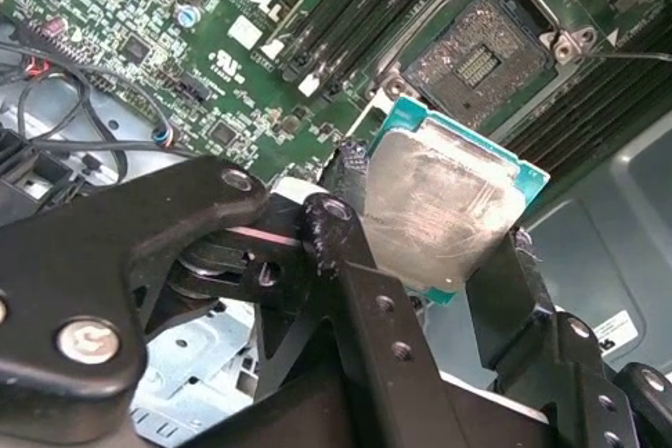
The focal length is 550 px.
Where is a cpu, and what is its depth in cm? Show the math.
Pixel: (443, 203)
Opposite edges: (366, 167), (498, 241)
Span in the image = √((498 − 366)² + (241 − 167)²) = 151 px
True span ≈ 4.1 cm
Depth = focal length × true span / span in the image = 550 × 4.1 / 151 = 14.9 cm
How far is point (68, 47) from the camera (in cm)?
27.4
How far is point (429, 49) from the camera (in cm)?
27.0
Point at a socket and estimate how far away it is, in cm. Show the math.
Pixel: (484, 51)
Opposite edges: (451, 25), (520, 93)
Span in the image = √((520 − 451)² + (93 − 25)²) = 97 px
True span ≈ 5.0 cm
Depth = focal length × true span / span in the image = 550 × 5.0 / 97 = 28.4 cm
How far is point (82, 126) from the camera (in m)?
0.296
